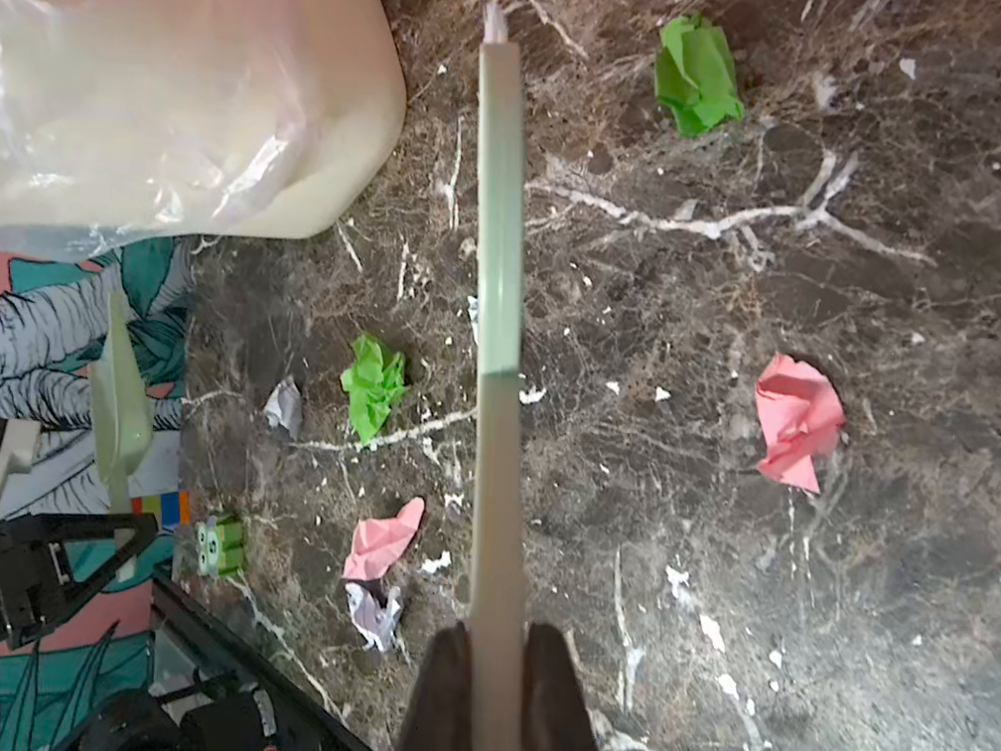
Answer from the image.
Input: Would the NumPy slice img[:, img.shape[1] // 2:] include the pink scrap at x=796, y=402?
Output: Yes
Input: If you read the photo like a line of Hebrew text, does the pink scrap at x=796, y=402 come after or before the middle?
Output: Before
